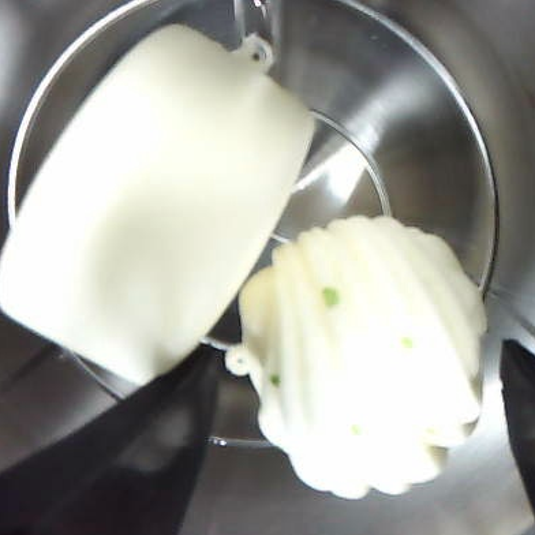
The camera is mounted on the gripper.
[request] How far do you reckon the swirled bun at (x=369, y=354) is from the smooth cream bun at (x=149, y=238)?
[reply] 1.7 inches
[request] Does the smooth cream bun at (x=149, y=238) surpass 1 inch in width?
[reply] Yep
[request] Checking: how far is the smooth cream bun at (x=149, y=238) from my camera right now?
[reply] 3.9 inches
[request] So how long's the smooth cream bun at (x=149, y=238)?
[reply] 2.5 inches
